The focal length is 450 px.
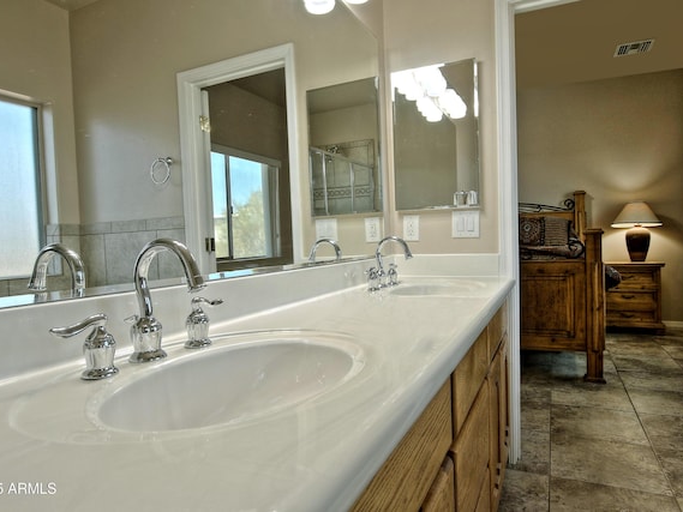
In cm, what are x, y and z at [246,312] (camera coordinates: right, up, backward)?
(-24, -14, -114)

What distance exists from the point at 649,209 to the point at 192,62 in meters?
4.79

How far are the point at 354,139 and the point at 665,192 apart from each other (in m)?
4.05

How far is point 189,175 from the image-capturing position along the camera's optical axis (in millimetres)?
998

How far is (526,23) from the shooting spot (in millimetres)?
3043

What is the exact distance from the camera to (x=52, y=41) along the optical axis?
2.40ft

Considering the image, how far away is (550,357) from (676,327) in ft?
5.89

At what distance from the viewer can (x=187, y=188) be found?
3.26 feet

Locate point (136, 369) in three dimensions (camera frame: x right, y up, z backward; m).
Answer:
(-0.31, -0.17, -0.68)

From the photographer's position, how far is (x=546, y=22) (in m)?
3.02

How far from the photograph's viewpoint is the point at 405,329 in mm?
895

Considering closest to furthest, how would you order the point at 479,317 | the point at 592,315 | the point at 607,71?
the point at 479,317, the point at 592,315, the point at 607,71

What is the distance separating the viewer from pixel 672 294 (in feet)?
14.6

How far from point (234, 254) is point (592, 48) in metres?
3.61

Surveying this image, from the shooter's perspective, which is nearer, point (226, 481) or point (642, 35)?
point (226, 481)

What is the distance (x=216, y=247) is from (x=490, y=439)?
0.92 metres

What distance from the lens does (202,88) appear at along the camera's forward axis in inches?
41.9

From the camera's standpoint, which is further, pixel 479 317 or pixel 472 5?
pixel 472 5

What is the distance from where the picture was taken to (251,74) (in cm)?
126

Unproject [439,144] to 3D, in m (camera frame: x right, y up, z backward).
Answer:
(0.47, 0.53, -2.12)

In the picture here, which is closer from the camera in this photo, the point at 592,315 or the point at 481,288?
the point at 481,288

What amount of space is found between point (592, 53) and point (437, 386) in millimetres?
3927

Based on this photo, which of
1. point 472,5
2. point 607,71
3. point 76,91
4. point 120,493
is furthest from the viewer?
point 607,71
